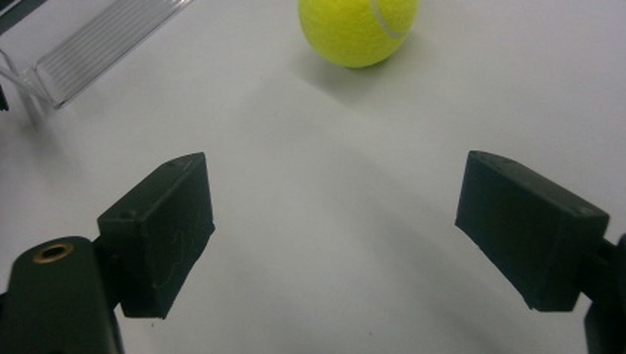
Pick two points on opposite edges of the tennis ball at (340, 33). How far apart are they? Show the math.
Physical size ≈ 5.7 cm
Edges: (303, 33), (408, 33)
Apparent size = 408 - 303 = 105 px
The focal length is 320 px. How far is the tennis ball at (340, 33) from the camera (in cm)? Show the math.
Distance from the camera = focal length × physical size / apparent size = 320 × 5.7 / 105 = 17.4 cm
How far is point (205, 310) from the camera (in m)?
0.162
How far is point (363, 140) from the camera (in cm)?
18.1
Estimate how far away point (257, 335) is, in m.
0.149
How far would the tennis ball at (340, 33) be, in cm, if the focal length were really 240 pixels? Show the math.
Distance from the camera = focal length × physical size / apparent size = 240 × 5.7 / 105 = 13.0 cm
